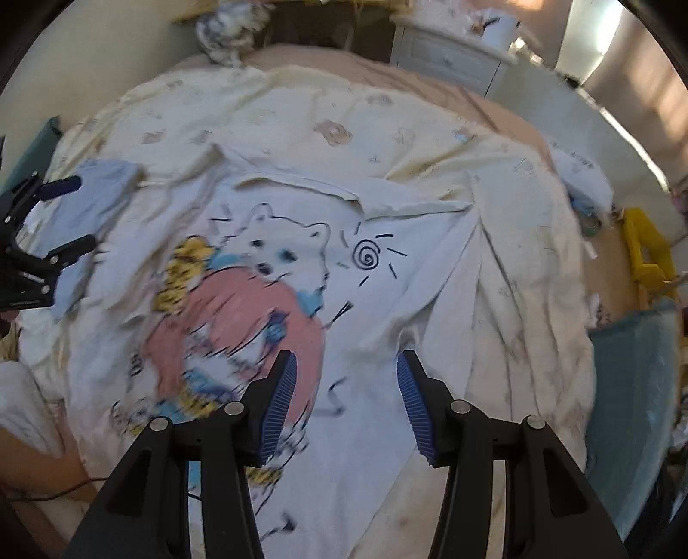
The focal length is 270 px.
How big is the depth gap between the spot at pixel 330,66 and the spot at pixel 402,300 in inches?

7.7

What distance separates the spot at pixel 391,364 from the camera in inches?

13.2

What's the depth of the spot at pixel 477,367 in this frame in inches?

12.8

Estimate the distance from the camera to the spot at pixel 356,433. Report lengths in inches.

12.0

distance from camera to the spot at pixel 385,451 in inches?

11.7

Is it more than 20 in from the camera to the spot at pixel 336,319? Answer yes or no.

No.

